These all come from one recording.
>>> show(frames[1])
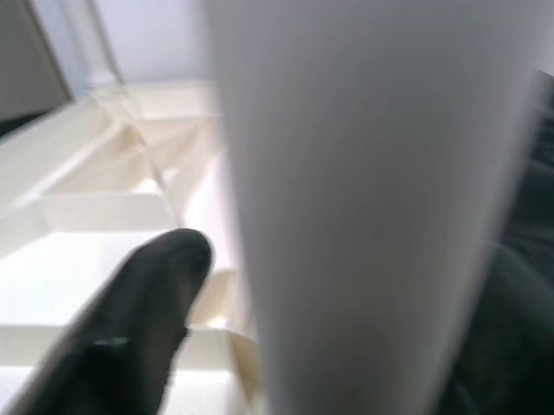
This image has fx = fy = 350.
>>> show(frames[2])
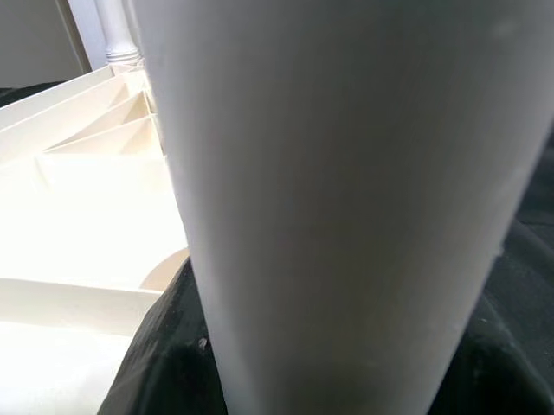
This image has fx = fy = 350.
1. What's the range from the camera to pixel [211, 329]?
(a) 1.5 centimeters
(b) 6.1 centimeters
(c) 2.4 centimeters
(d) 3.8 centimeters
(b)
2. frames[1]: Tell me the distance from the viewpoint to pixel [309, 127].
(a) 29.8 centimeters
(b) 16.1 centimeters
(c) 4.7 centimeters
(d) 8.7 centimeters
(c)
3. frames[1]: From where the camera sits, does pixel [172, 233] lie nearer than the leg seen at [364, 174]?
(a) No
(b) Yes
(a)
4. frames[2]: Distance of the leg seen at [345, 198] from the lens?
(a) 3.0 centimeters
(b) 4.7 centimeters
(b)
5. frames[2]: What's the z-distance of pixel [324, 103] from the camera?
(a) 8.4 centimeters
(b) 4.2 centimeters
(b)
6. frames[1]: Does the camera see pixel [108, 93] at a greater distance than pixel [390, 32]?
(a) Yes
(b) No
(a)
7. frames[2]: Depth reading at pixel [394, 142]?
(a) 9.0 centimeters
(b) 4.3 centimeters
(b)
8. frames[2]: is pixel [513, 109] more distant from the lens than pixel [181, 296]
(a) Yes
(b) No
(b)
